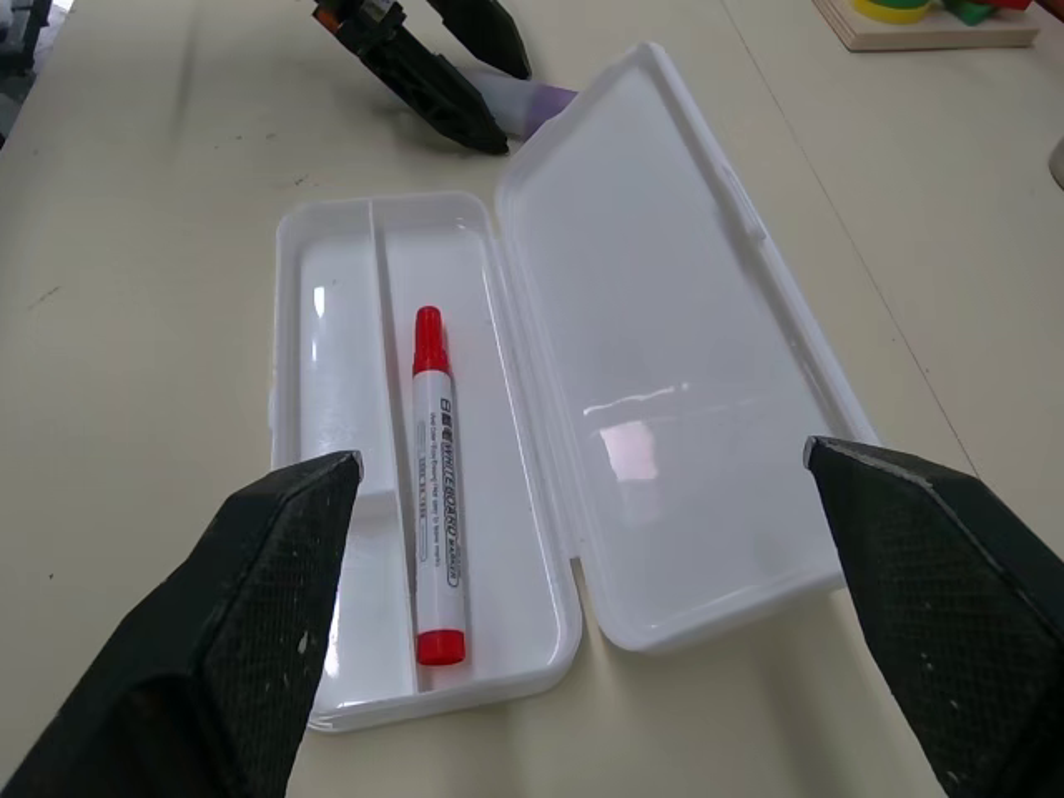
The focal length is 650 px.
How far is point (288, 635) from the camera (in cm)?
7.1
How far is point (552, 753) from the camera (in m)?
0.191
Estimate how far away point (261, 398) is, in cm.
24.2
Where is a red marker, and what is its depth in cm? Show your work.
Position in the image: (434, 482)
Edge pixels: (415, 486), (457, 485)
Apparent size = √((457 - 415)² + (486 - 485)²) = 42 px
Actual size ≈ 1.4 cm
Depth = focal length × actual size / apparent size = 650 × 1.4 / 42 = 21.7 cm
